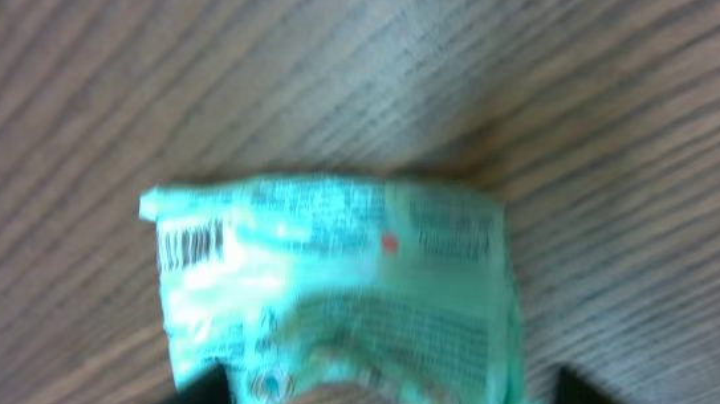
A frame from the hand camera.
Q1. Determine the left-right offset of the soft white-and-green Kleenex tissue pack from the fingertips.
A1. left: 2.1 centimetres

